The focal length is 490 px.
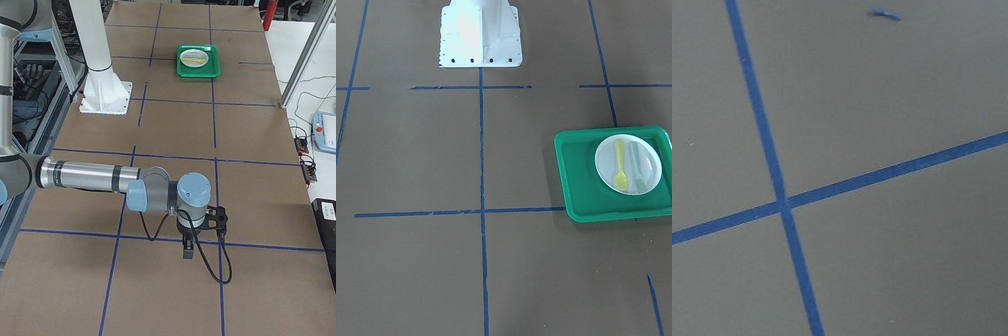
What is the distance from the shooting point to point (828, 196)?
0.425 meters

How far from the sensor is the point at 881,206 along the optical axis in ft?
1.388

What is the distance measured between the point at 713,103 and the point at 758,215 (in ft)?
0.352

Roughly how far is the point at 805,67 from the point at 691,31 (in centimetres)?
11.0

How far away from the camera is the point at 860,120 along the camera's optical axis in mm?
429

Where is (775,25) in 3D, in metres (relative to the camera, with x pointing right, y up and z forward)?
(-0.058, 0.128, 0.440)

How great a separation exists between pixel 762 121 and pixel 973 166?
18.8 cm

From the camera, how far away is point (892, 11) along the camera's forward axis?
43.6 centimetres

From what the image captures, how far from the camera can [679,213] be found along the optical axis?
0.428 metres

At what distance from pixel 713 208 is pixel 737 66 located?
12.8 cm

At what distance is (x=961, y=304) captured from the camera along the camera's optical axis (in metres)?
0.413

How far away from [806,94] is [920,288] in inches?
7.63

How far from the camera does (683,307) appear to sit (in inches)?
16.57

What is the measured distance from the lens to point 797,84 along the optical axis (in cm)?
43.5

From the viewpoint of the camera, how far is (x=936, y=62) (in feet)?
1.414

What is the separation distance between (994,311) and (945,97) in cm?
18.6

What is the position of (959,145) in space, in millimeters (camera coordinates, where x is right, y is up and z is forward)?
(103, 20, 424)

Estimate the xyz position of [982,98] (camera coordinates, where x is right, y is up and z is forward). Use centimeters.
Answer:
(12.4, 6.1, 42.6)
